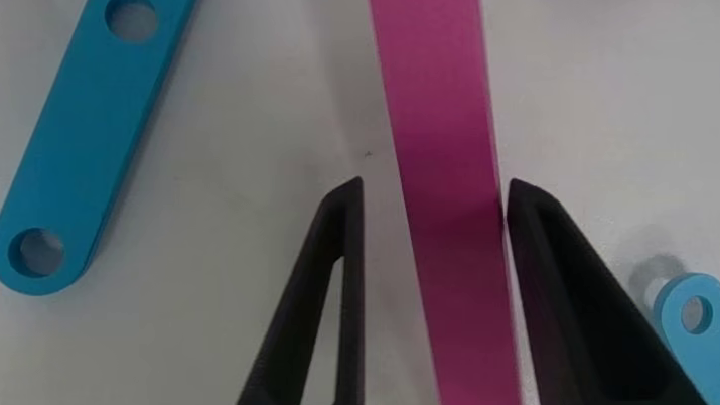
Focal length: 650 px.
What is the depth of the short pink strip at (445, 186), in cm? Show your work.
Real span: about 1.7 cm
Edges: (403, 191), (499, 181)
Apparent span = sqrt((499 - 403)^2 + (191 - 181)^2) = 97 px
Distance from the camera = focal length * real span / apparent span = 650 * 1.7 / 97 = 11.4 cm
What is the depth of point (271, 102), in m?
0.144
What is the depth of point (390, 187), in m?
0.151
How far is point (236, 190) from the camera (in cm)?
14.2
